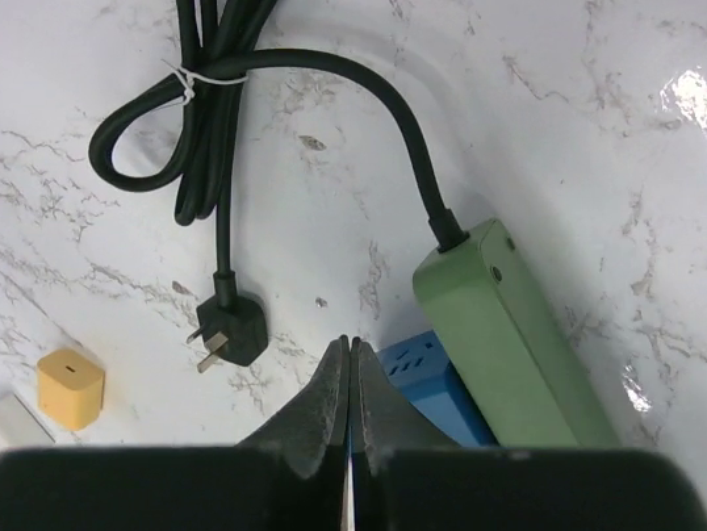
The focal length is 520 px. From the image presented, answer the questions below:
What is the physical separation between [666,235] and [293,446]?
0.175 m

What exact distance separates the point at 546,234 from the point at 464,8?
0.304 feet

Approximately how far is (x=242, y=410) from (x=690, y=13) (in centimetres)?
29.3

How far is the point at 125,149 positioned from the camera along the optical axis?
287 mm

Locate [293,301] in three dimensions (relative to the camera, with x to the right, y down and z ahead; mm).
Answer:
(-32, 19, 274)

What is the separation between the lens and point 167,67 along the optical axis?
0.257 m

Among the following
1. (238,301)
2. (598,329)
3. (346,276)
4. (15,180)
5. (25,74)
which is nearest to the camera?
(598,329)

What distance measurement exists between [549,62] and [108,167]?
19.6 centimetres

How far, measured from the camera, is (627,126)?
0.184 meters

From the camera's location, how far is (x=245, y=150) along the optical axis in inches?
10.03

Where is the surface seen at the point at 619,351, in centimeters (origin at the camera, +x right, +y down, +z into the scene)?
(11.1, 3.6, 21.2)

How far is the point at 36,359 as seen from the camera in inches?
15.76

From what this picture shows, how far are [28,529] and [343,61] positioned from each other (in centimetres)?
19.4

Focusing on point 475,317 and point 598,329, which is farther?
point 598,329

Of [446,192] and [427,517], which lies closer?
[427,517]

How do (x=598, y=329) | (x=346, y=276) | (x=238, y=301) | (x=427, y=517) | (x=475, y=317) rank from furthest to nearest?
1. (x=238, y=301)
2. (x=346, y=276)
3. (x=598, y=329)
4. (x=475, y=317)
5. (x=427, y=517)

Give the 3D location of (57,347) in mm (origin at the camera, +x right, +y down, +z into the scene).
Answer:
(-222, 62, 382)

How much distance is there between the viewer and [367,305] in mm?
256

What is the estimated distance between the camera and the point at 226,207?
10.11 inches

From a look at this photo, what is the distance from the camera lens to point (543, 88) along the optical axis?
191mm

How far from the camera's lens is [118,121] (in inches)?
8.93

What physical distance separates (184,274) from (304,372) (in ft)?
0.298

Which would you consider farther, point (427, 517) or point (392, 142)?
point (392, 142)
